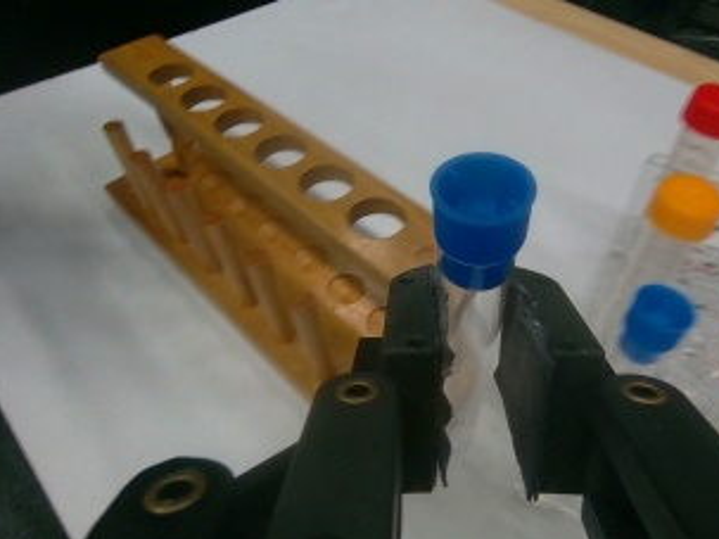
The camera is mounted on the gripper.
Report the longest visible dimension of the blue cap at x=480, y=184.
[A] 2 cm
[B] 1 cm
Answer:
A
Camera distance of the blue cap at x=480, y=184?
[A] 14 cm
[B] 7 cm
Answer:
B
